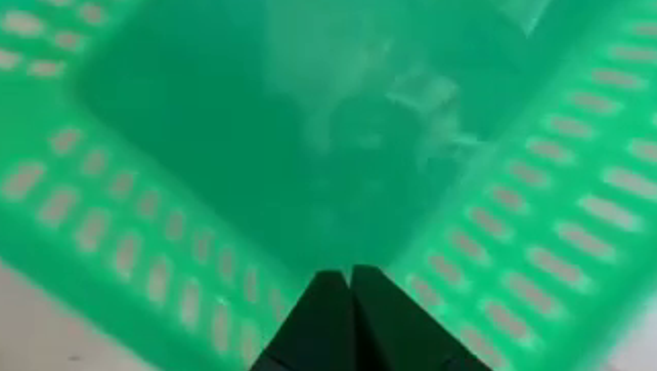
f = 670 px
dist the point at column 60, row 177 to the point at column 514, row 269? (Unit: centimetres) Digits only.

13.9

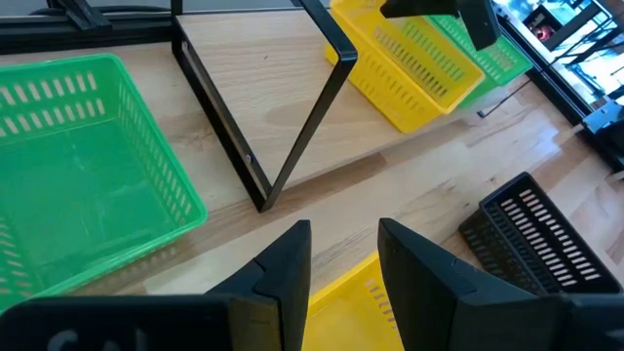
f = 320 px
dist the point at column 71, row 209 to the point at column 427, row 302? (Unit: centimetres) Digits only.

26.2

